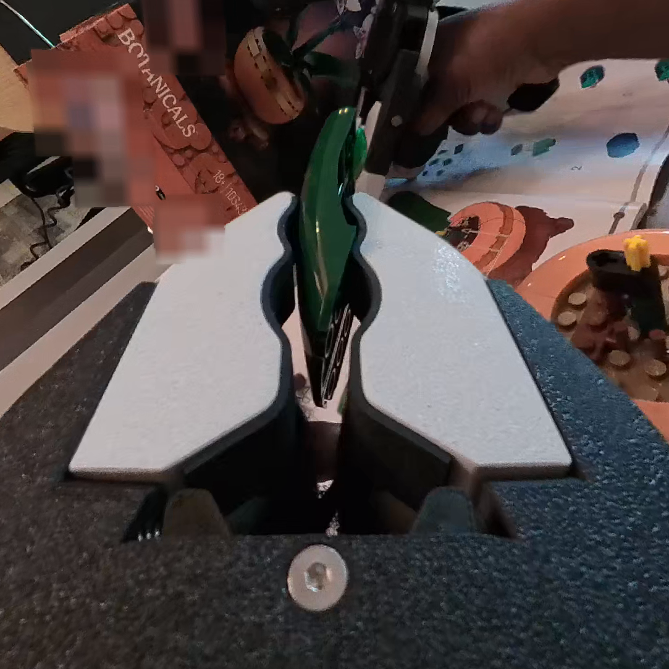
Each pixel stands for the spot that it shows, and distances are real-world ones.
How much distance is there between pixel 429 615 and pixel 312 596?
0.012 meters

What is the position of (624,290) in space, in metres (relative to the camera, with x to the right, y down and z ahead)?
(0.071, -0.013, 0.125)

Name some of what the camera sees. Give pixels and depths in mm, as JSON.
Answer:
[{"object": "booklet", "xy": [580, 147], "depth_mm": 297}, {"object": "box", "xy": [175, 115], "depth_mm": 266}]

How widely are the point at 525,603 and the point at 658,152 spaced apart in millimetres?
296

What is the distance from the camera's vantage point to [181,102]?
266 millimetres

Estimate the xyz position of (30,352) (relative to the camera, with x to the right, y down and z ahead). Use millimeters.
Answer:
(-261, 9, 429)

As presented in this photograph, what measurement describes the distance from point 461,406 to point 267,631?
0.122ft

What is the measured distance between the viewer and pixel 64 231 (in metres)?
2.754

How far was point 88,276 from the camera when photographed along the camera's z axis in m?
0.485

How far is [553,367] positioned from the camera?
0.265 ft

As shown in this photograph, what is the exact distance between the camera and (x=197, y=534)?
62 mm

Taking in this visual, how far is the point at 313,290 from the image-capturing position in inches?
4.13

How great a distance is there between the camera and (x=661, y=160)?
26.0 centimetres

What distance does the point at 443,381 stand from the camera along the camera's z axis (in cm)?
7.8
